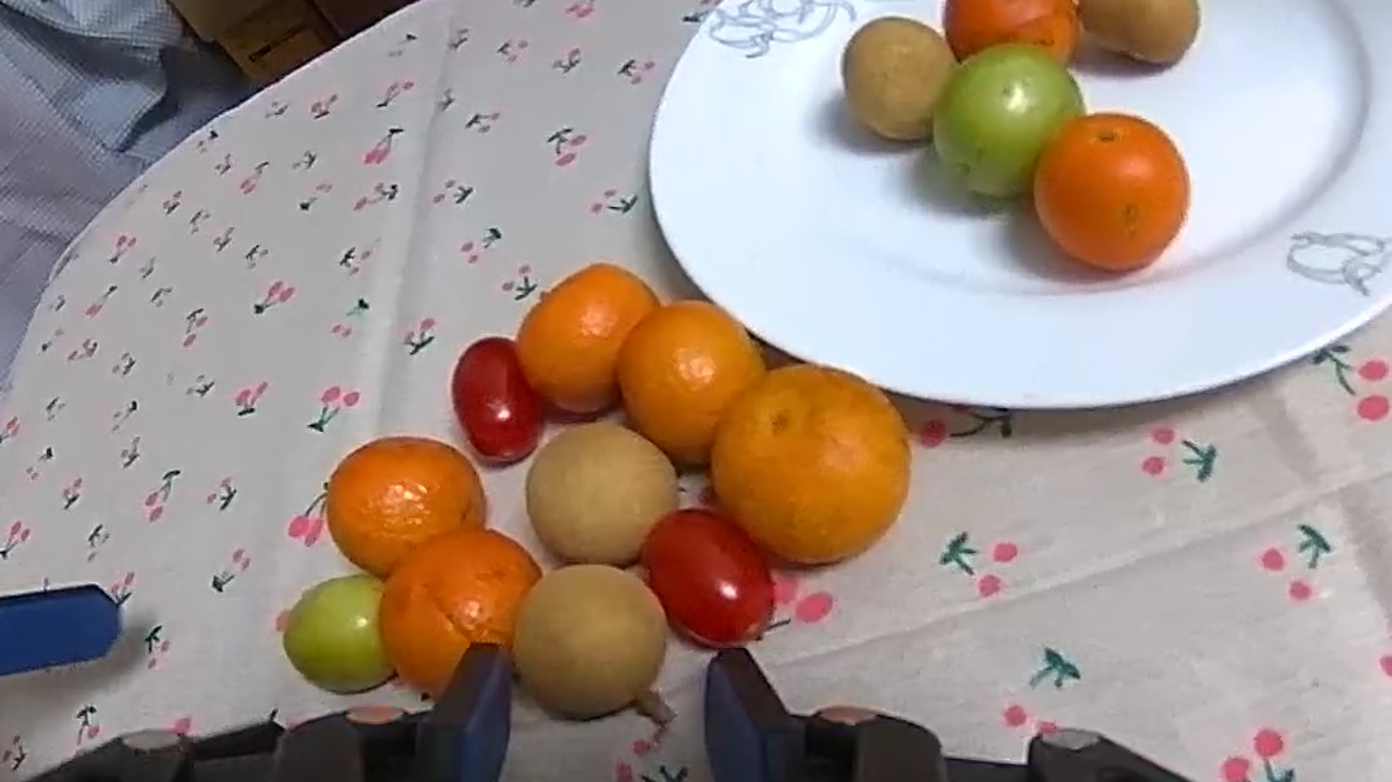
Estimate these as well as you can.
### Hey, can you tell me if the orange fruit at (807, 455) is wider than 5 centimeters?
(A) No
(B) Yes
A

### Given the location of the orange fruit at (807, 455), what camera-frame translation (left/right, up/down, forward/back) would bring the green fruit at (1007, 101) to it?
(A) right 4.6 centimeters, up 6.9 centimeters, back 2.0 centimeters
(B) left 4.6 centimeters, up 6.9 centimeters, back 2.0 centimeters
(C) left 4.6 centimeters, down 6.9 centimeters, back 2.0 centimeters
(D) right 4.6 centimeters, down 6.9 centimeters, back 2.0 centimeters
C

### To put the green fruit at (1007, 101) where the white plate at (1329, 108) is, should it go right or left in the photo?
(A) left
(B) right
B

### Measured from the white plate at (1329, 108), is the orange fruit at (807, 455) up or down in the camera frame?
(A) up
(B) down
B

